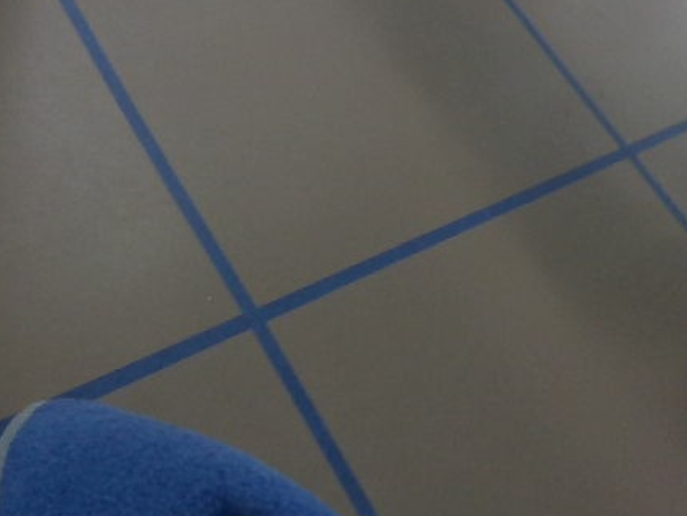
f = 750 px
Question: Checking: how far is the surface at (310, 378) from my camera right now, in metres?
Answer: 0.441 metres

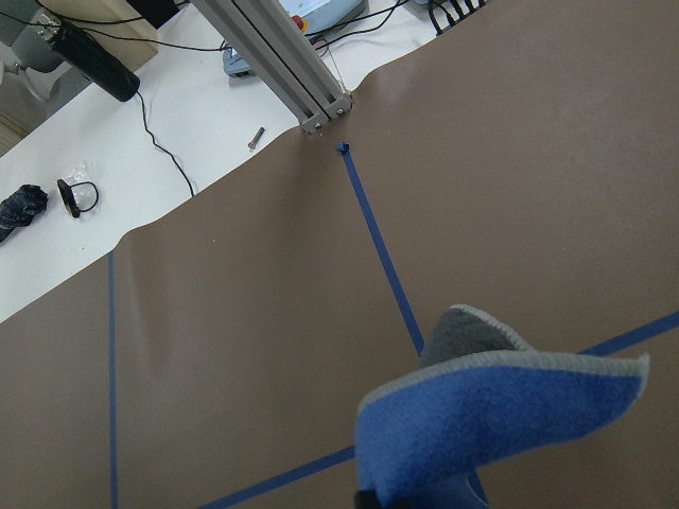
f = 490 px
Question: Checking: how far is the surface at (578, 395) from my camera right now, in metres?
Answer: 0.158 metres

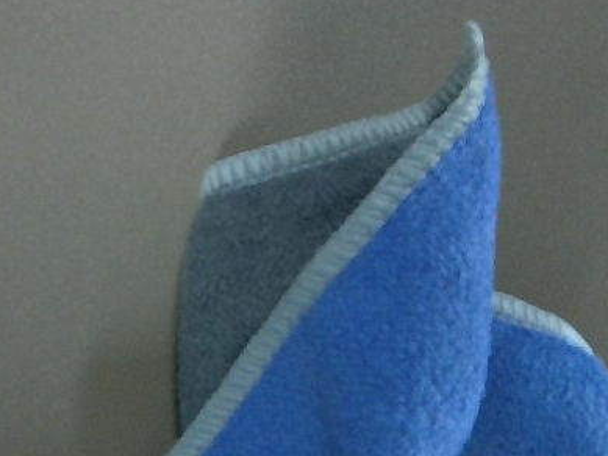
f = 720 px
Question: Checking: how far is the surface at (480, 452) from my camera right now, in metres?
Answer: 0.154 metres

